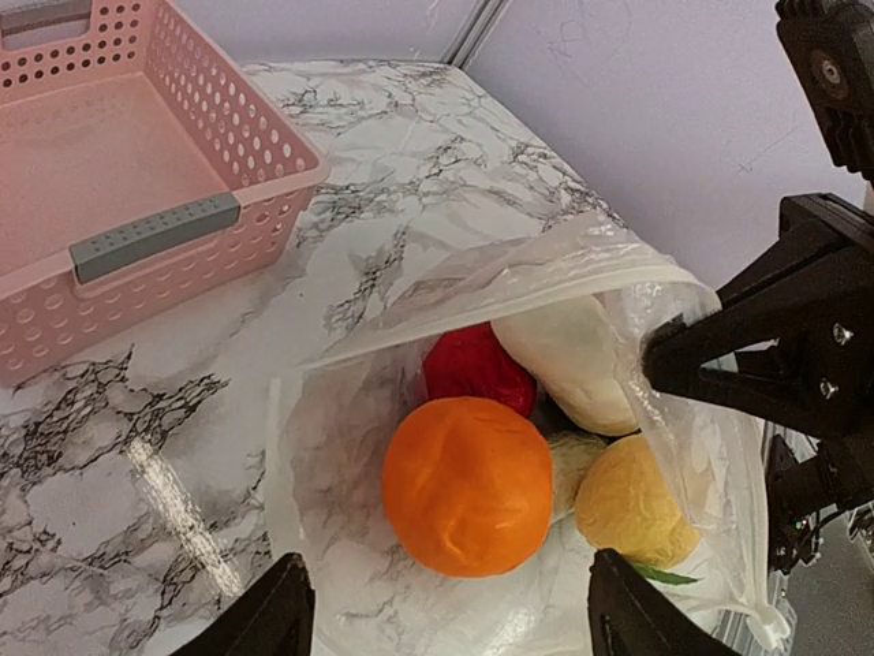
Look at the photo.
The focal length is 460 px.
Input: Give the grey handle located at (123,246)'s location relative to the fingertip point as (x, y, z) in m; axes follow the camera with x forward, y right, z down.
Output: 0.056, -0.128, -0.089
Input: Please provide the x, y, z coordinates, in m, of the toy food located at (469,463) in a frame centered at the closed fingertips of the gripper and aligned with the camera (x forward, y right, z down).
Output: 0.074, 0.008, -0.006
